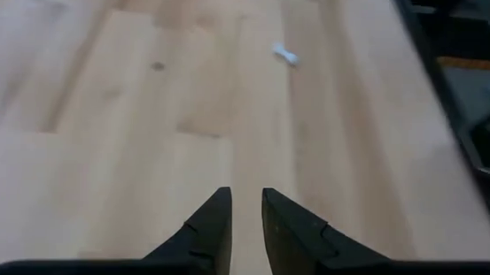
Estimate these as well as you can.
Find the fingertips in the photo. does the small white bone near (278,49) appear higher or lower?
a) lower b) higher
b

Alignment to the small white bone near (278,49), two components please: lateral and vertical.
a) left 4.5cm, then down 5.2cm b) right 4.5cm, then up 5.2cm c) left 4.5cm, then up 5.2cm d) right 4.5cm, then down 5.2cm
b

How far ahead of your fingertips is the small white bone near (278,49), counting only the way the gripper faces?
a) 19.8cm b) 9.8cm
a

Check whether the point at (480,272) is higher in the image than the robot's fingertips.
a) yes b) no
b

